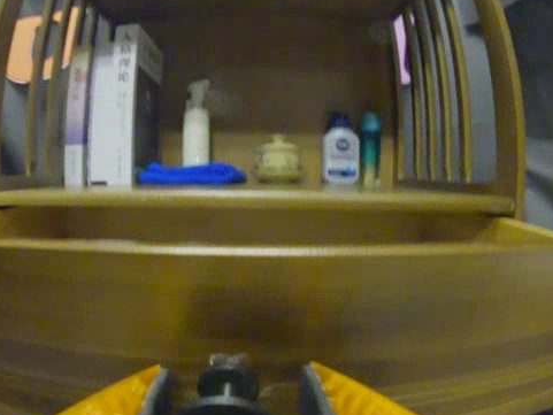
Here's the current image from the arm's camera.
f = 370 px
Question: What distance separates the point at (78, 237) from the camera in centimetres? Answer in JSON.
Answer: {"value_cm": 36.0}

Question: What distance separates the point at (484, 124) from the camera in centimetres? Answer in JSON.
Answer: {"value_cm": 87.0}

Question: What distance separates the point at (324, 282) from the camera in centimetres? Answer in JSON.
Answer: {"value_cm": 13.9}

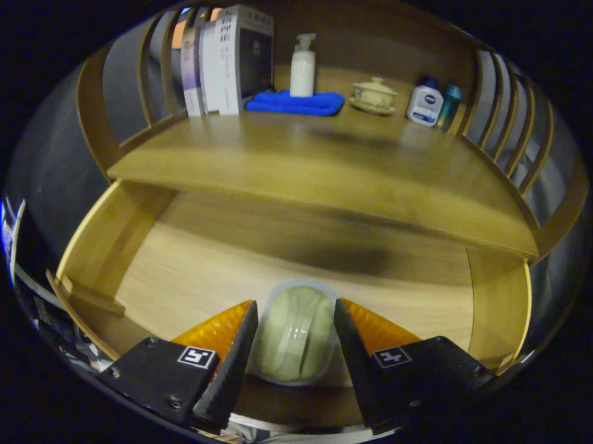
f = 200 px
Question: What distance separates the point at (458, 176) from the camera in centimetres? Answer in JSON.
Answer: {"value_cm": 15.8}

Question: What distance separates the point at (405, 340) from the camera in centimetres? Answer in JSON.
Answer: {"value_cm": 7.0}

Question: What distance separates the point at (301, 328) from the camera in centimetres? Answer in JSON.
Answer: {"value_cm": 11.5}

